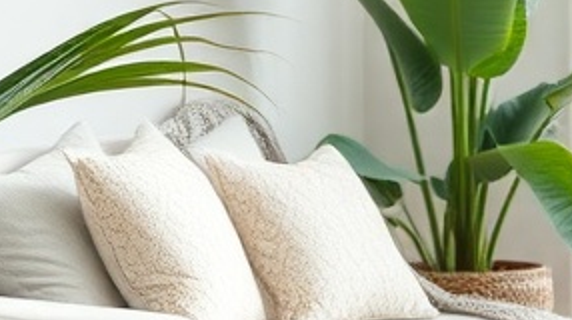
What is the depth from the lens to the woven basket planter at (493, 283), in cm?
462.1
